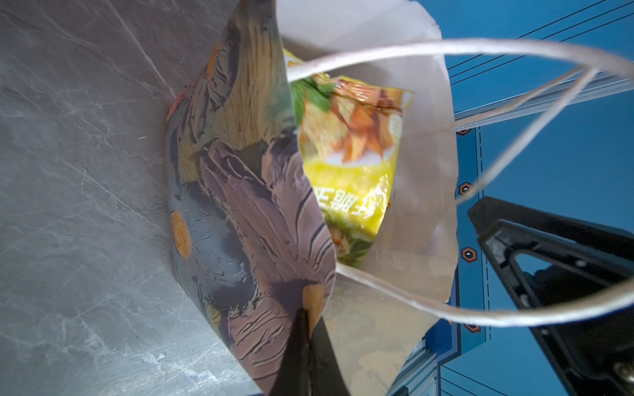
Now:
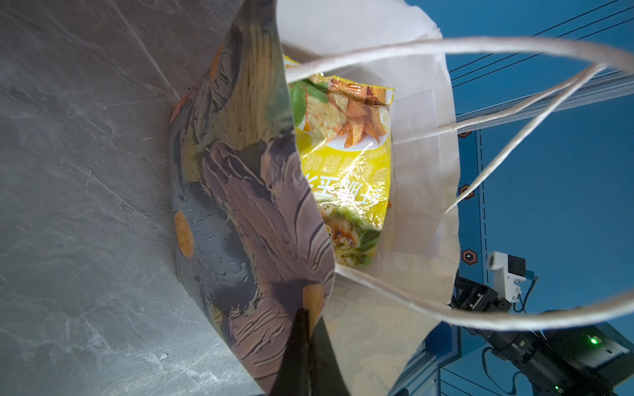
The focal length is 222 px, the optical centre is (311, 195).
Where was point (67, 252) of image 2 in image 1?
[62, 252]
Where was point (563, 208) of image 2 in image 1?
[562, 204]
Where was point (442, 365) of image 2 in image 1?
[442, 363]
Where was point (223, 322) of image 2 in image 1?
[221, 323]
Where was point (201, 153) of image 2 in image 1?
[199, 152]
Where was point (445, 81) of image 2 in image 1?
[444, 80]
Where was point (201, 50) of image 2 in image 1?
[197, 48]
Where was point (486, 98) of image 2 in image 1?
[485, 96]
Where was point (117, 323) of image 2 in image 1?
[114, 323]
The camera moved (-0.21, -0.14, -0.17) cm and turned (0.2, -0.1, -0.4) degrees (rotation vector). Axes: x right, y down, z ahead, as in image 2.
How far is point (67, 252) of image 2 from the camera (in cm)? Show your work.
Match in image 1: (62, 252)
Lens distortion: small
Corrected for the turn = (62, 252) rotated by (-0.2, 0.1, 0.4) degrees = (62, 251)
Disparity in x = 62 − 67 = -5 px, too small to triangulate
Depth ≈ 21.4 cm
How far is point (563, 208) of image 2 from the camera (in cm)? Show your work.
Match in image 1: (562, 204)
Lens distortion: small
Corrected for the turn = (562, 204) rotated by (-0.2, 0.1, 0.4) degrees = (563, 207)
Disparity in y = 207 − 208 = -1 px, too small to triangulate
Depth ≈ 62.8 cm
